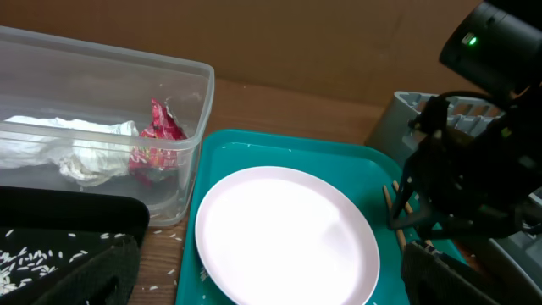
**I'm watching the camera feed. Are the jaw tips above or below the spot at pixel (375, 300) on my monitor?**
above

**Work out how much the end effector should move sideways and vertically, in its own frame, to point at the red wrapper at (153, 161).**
left: 98 mm, then down: 34 mm

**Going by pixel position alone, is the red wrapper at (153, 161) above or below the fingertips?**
above

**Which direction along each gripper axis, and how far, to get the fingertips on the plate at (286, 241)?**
right: 16 mm, then down: 135 mm, then forward: 145 mm

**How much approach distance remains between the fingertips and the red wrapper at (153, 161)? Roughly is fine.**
approx. 131 mm

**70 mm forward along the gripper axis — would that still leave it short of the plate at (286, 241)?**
yes

